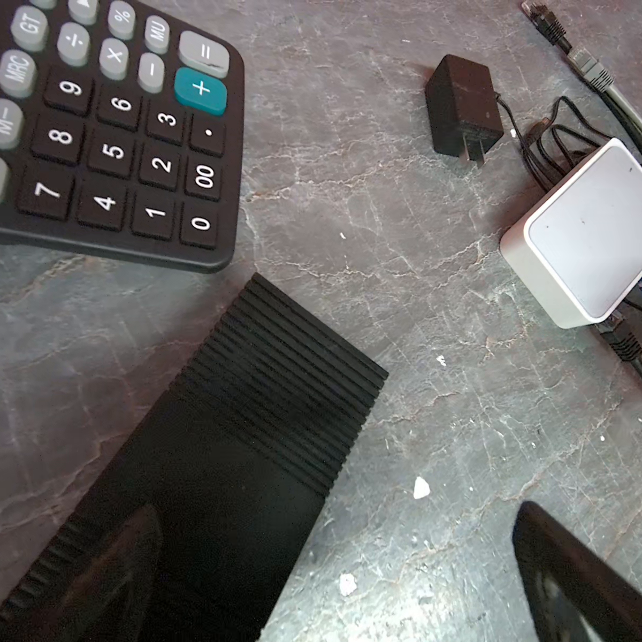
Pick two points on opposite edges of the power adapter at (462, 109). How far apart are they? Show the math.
Actual size ≈ 4.1 cm
Endpoints: (429, 115), (496, 104)
Size in pixels = √((496 − 429)² + (115 − 104)²) = 68 px
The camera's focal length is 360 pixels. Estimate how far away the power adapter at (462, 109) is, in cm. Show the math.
Distance = focal length × actual size ÷ size in pixels = 360 × 4.1 ÷ 68 = 21.7 cm
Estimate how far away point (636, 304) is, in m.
0.257
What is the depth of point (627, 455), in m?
0.216
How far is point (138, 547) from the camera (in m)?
0.085
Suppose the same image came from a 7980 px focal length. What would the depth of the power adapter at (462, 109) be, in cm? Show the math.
Distance = focal length × actual size ÷ size in pixels = 7980 × 4.1 ÷ 68 = 481.1 cm
